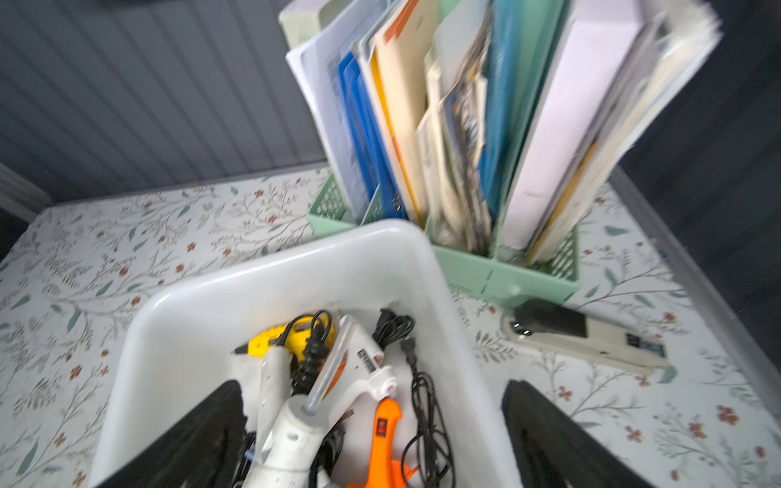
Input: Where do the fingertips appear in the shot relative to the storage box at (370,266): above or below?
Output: below
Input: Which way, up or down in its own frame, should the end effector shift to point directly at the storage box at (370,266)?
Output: down
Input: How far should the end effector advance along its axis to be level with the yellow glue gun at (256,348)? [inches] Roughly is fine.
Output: 7 inches
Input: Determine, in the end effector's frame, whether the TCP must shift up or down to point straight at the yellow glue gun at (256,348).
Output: down
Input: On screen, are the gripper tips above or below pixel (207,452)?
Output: above
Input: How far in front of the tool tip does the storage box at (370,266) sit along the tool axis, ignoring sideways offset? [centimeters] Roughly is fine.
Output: 22 centimeters
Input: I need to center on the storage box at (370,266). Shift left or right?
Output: left
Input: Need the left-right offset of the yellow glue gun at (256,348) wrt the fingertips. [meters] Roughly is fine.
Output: 0.15 meters left
